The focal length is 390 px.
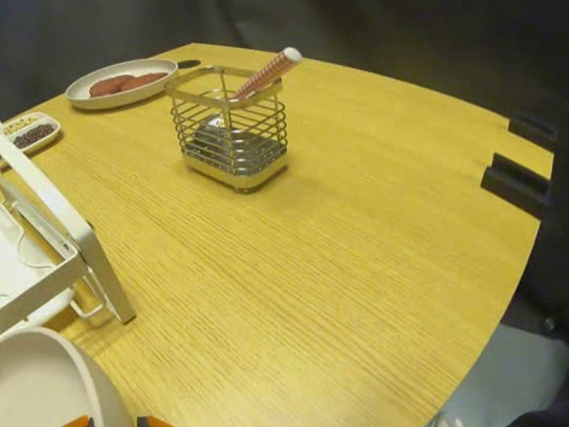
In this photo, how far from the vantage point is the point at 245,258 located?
0.324 meters

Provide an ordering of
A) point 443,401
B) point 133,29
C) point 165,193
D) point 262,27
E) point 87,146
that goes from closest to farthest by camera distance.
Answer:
point 443,401 → point 165,193 → point 87,146 → point 133,29 → point 262,27

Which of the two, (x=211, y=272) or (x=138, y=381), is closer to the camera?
(x=138, y=381)

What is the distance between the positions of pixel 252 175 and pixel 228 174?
24mm

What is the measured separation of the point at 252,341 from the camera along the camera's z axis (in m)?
0.257

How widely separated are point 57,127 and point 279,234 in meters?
0.396

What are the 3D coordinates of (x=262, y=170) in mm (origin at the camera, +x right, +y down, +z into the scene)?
(-20, -47, 380)

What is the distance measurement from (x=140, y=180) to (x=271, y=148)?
0.156 m

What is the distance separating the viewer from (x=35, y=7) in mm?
678

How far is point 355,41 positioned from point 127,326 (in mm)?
1034

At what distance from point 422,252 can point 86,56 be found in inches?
35.56

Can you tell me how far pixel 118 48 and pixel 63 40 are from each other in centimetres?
15.7

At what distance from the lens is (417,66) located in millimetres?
949

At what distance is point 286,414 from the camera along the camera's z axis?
21.5 cm

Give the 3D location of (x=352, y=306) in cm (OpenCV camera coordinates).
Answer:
(5.4, 7.5, 28.6)

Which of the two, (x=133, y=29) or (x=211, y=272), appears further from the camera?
(x=133, y=29)

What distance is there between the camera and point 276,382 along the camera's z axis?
0.762 feet

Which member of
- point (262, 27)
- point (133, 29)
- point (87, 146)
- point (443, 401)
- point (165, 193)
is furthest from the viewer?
point (262, 27)

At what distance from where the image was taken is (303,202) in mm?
386

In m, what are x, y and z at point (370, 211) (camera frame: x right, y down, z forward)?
(0.085, -0.004, 0.379)

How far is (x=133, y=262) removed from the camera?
0.316m

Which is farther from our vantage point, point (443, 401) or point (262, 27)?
point (262, 27)

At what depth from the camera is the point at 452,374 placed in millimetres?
236
